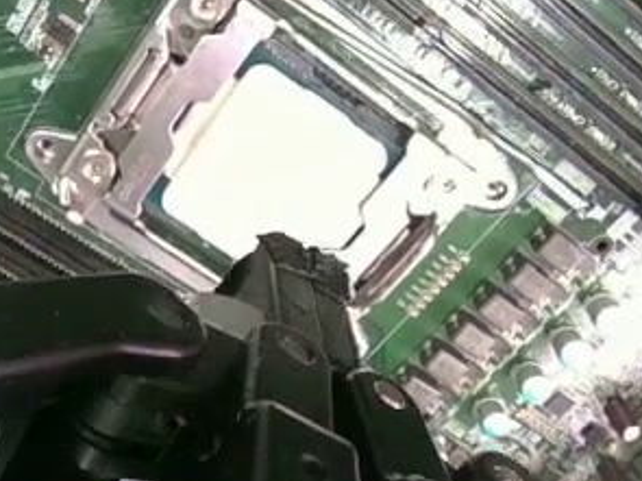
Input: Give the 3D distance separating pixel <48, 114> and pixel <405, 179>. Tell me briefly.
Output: The direct distance between pixel <48, 114> and pixel <405, 179> works out to 3.4 in.
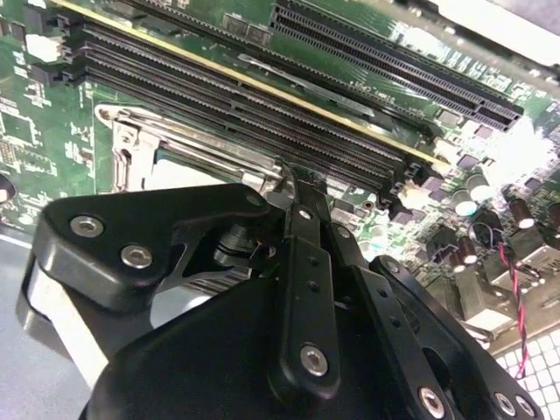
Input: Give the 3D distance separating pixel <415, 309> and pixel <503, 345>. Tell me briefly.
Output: The direct distance between pixel <415, 309> and pixel <503, 345> works out to 3.8 in.
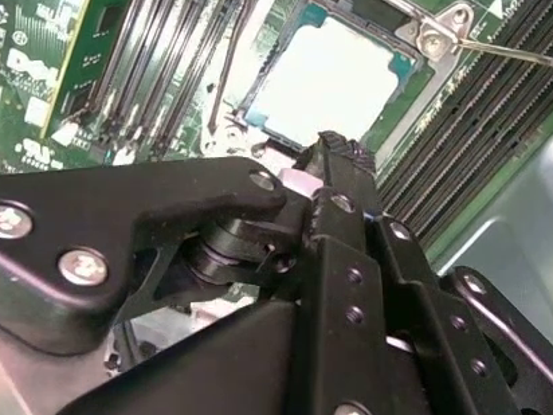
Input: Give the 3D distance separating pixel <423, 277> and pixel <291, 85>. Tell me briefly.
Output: The direct distance between pixel <423, 277> and pixel <291, 85> works out to 4.3 in.
